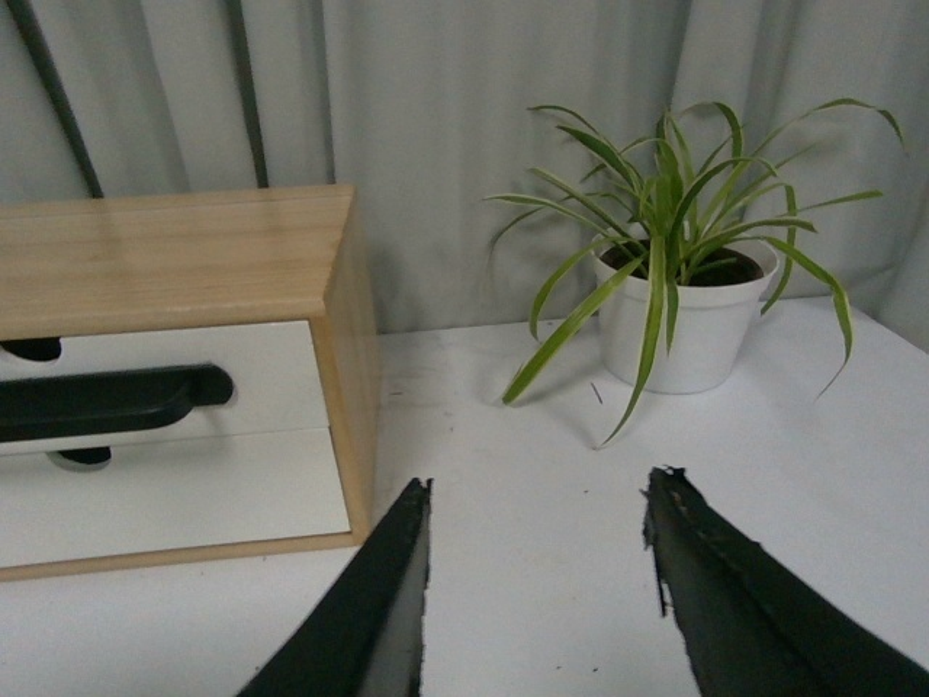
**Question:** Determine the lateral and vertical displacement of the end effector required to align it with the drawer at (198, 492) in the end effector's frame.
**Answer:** Left: 19.4 cm, then down: 21.2 cm

